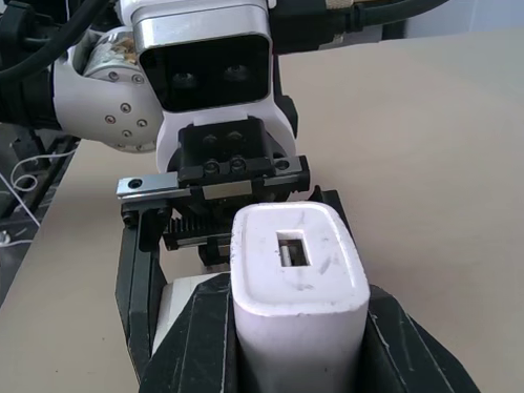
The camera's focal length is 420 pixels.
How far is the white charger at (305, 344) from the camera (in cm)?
6.9
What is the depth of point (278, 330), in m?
0.07
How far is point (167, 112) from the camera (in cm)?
15.7
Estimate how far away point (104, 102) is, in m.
0.23
